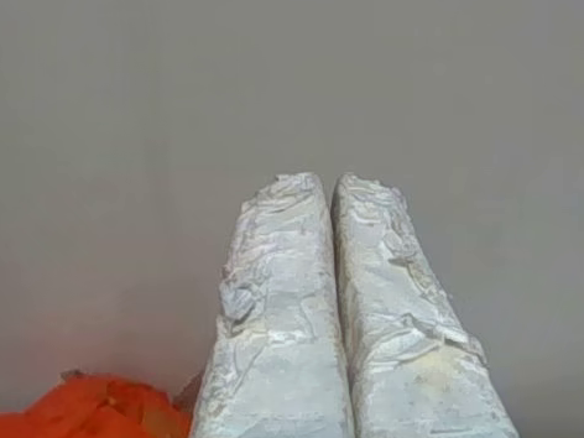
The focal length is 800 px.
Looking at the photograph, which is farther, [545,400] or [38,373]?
[545,400]

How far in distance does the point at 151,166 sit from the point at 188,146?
35 millimetres

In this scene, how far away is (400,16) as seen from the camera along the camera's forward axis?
59.1 cm

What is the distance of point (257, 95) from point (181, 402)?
0.333 metres

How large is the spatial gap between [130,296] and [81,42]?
0.812 feet

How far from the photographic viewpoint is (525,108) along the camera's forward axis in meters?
0.650

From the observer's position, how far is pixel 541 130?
26.09 inches

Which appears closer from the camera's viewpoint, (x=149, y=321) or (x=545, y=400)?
(x=149, y=321)

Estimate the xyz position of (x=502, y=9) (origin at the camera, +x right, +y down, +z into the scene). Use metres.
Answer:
(0.153, -0.153, 0.596)

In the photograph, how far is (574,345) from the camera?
2.714ft

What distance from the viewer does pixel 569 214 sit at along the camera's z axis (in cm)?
72.1

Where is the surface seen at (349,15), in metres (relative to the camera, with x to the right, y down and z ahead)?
(0.040, -0.147, 0.587)

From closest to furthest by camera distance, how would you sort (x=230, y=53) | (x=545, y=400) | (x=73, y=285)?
(x=230, y=53) < (x=73, y=285) < (x=545, y=400)

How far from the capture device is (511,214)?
71.4 centimetres

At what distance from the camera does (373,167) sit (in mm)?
663

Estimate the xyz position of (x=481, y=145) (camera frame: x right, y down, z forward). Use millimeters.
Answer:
(155, -60, 667)

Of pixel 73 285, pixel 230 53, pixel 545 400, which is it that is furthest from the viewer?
pixel 545 400

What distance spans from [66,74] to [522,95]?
0.353 metres

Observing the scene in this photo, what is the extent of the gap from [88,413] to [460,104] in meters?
0.407

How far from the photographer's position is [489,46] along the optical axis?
2.011ft

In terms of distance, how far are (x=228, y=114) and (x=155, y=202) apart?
102mm

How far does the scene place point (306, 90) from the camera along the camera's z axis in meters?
0.619
